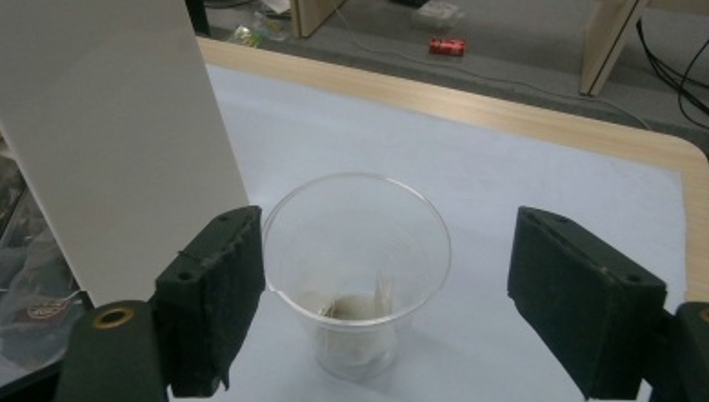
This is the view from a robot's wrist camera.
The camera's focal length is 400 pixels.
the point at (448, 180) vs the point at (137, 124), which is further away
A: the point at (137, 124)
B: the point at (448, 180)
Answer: B: the point at (448, 180)
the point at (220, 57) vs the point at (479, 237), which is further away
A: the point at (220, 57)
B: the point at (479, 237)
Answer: A: the point at (220, 57)
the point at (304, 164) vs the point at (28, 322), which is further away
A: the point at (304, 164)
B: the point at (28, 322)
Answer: A: the point at (304, 164)
